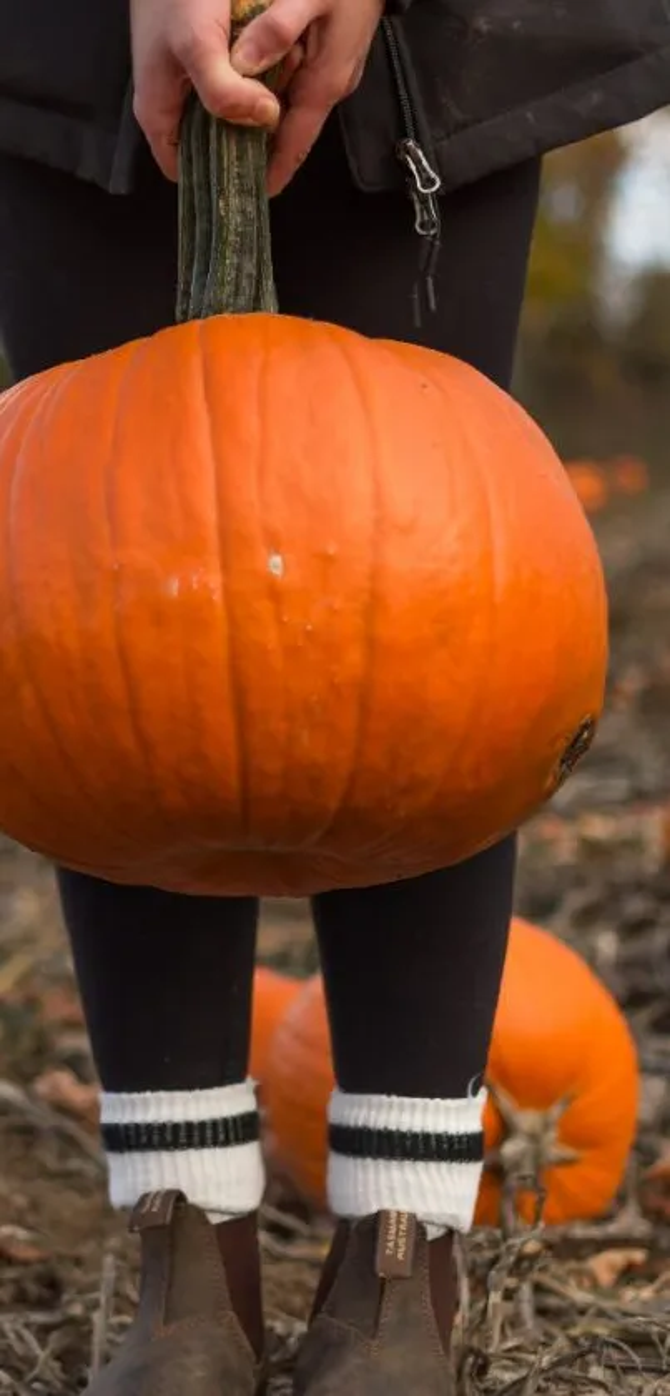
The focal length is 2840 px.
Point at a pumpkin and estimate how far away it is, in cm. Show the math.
Location: (526, 1085)
Edges: (266, 1098), (635, 1082)
Span in the image = √((635 - 266)² + (1098 - 1082)²) = 369 px
Actual span ≈ 29.0 cm
Depth = focal length · actual span / span in the image = 2840 · 29.0 / 369 = 223.2 cm
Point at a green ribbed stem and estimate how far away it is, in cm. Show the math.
Location: (223, 218)
Edges: (195, 97), (226, 313)
Span in the image = √((226 - 195)² + (313 - 97)²) = 218 px
Actual span ≈ 12.5 cm
Depth = focal length · actual span / span in the image = 2840 · 12.5 / 218 = 162.8 cm
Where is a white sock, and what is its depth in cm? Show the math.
Location: (185, 1147)
Edges: (102, 1133), (261, 1160)
Span in the image = √((261 - 102)² + (1160 - 1133)²) = 161 px
Actual span ≈ 10.3 cm
Depth = focal length · actual span / span in the image = 2840 · 10.3 / 161 = 181.7 cm
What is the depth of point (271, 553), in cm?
154.5
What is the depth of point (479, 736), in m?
1.593
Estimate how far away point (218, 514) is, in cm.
155.5
